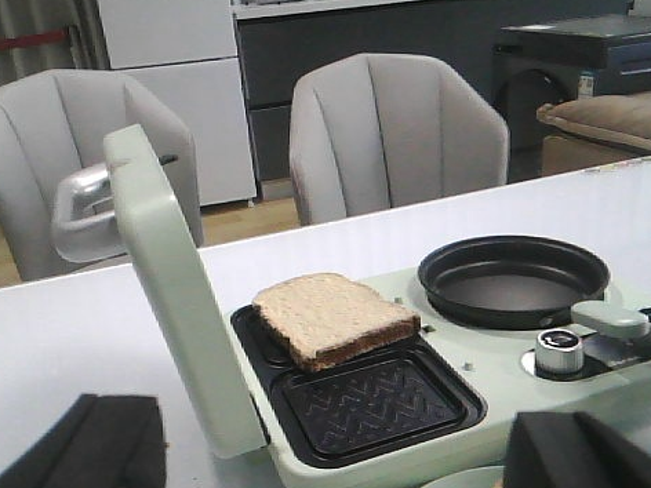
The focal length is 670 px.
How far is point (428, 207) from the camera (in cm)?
101.5
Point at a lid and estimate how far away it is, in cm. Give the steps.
Position in the image: (152, 225)
Edges: (151, 304), (207, 281)
Apparent span = sqrt((207 - 151)^2 + (304 - 281)^2) = 61 px
True span ≈ 3.0 cm
Depth = focal length * true span / apparent span = 670 * 3.0 / 61 = 33.0 cm
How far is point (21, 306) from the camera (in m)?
0.807
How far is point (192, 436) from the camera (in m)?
0.549
